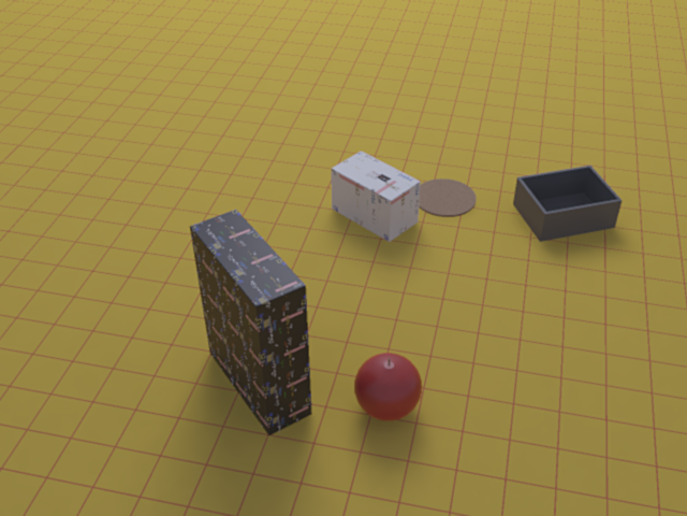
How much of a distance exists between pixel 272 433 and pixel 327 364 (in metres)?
0.125

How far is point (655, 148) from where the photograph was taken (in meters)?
1.414

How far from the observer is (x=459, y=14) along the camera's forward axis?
1.841m

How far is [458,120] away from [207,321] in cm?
69.4

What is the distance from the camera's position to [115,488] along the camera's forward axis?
0.900m

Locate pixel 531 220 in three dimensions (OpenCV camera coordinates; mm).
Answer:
(285, -56, 1234)

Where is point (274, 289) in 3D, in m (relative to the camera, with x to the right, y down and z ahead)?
(-0.070, 0.032, 0.836)

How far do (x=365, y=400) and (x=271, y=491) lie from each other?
144mm

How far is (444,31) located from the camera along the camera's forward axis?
5.816ft

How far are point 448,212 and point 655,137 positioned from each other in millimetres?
452

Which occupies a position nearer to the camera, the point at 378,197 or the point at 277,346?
the point at 277,346

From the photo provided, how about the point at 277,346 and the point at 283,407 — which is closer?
the point at 277,346

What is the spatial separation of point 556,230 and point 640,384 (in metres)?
0.291

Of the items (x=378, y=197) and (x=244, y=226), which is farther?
(x=378, y=197)

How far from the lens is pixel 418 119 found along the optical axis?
58.69 inches

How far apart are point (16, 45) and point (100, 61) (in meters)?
0.201

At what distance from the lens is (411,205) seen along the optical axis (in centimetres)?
122.2

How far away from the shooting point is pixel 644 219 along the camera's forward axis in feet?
4.134

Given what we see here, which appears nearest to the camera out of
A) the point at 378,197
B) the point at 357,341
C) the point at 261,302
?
the point at 261,302

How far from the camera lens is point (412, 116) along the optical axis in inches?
59.03

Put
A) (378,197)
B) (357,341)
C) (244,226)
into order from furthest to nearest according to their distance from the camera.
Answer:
(378,197)
(357,341)
(244,226)

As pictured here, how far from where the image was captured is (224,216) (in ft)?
3.052

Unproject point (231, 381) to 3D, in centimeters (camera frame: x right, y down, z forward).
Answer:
(-13.7, 15.0, 100.8)
